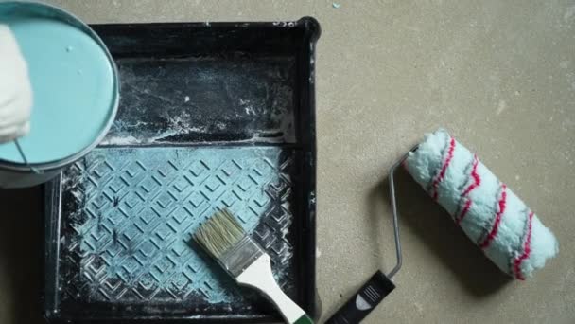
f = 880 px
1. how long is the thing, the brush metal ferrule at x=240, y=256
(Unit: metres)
0.044 m
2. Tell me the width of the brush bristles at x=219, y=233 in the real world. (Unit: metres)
0.047 m
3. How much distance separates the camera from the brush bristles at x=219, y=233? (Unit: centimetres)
95.1 cm
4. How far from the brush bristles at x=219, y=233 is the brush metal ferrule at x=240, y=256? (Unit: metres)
0.035 m
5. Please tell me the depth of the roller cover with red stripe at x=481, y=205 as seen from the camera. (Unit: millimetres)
963 mm
